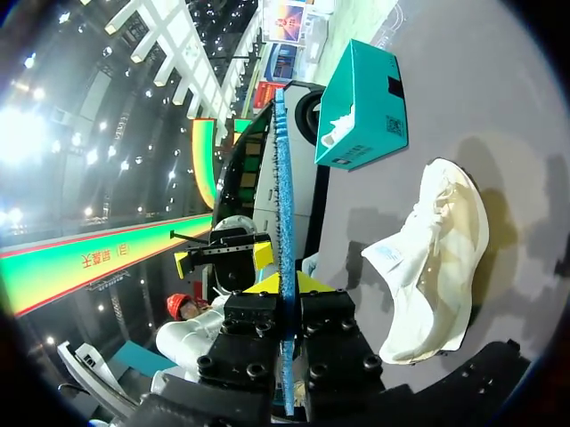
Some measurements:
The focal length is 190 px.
The distance from the camera to the spot at pixel (x=201, y=56) comes out to 17.1 ft.
The distance from the camera to the spot at pixel (x=232, y=78) comes out to 19.9 ft.
The distance from the camera to the spot at pixel (x=394, y=130) comes out to 1.1 ft.
The distance from the camera to the spot at pixel (x=252, y=142) comes out to 8.7 ft.
The distance from the camera to the spot at pixel (x=255, y=90) comes out to 19.7 ft.
The distance from the camera to the spot at pixel (x=152, y=149) comes out to 15.6 ft.
The depth at the spot at pixel (x=205, y=261) is 0.9 ft.
